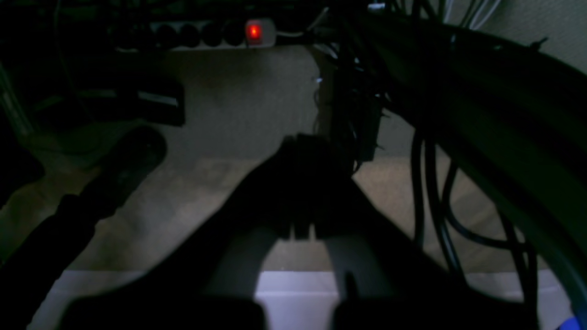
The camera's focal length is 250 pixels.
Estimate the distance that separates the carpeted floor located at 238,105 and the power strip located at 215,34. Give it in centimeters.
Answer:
Looks like 21.6 centimeters.
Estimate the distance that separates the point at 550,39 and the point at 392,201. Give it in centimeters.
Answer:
Looks like 59.6 centimeters.
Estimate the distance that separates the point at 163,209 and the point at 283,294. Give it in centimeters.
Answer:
Looks like 62.5 centimeters.
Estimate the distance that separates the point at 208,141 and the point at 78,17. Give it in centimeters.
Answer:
Looks like 37.2 centimeters.
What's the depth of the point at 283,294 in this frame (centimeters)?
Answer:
The point at 283,294 sits about 110.4 centimeters away.
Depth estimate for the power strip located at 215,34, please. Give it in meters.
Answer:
0.468 meters from the camera.
